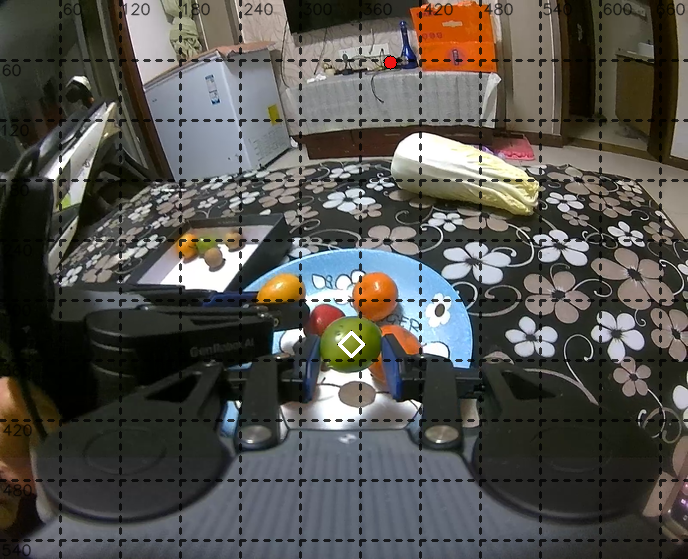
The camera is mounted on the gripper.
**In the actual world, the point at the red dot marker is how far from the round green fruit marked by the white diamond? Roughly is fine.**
7 ft

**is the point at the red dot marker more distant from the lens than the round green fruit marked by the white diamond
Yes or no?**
Yes

